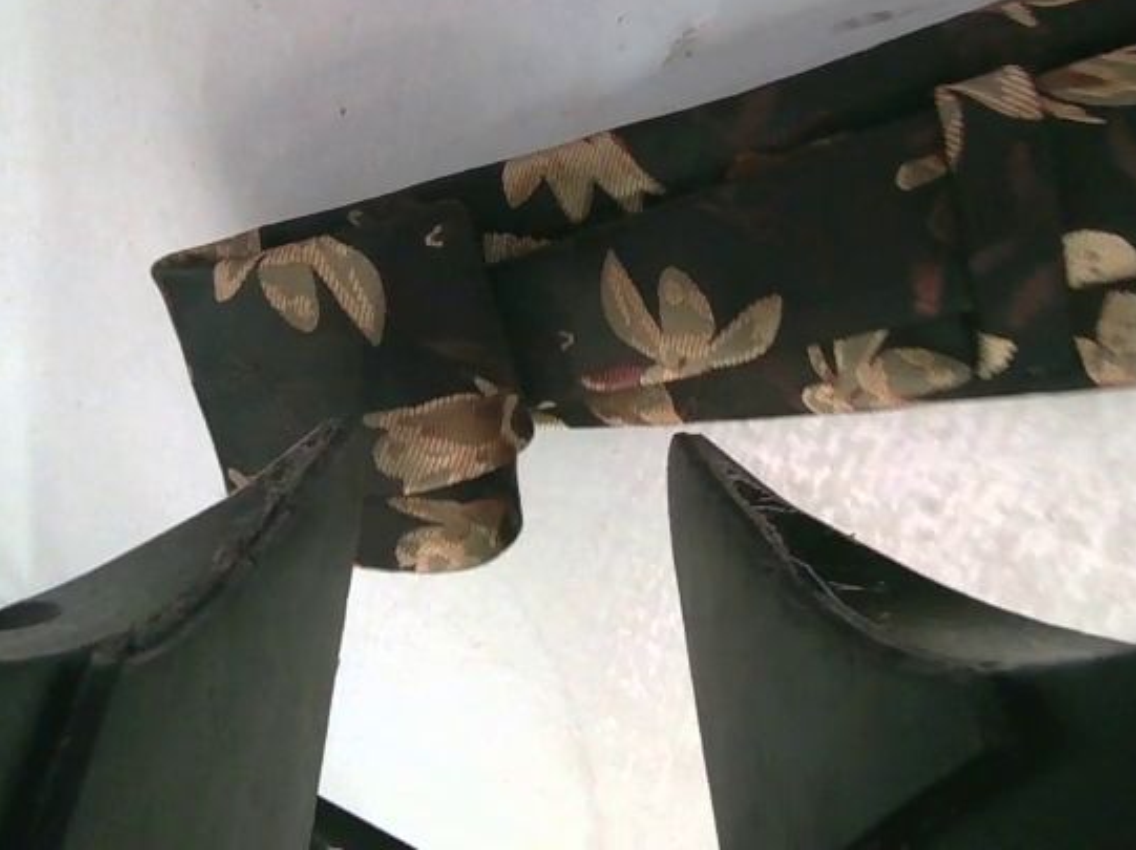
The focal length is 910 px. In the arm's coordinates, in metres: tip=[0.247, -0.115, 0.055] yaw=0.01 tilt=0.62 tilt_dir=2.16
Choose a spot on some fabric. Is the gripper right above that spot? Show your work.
Fabric: at (1067, 198)
Spot straight below the gripper: (527, 429)
Offset right in the image ≈ 0.078 m
Offset up in the image ≈ 0.042 m
Image right, in the arm's axes = (cos(yaw), sin(yaw)) = (cos(0.01), sin(0.01)) = (1.000, 0.010)
Image up, in the arm's axes = (-sin(yaw), cos(yaw)) = (-0.010, 1.000)
Move = offset right × image right + offset up × image up = 0.078 × (1.000, 0.010) + 0.042 × (-0.010, 1.000) = (0.078, 0.043) m
Goal = tip + move = (0.247, -0.115) + (0.078, 0.043) = (0.325, -0.072) m
Length of the move = √(0.078² + 0.043²) = 0.089 m
Lined up (within 0.02 m)? 0.089 ≥ 0.02, so no
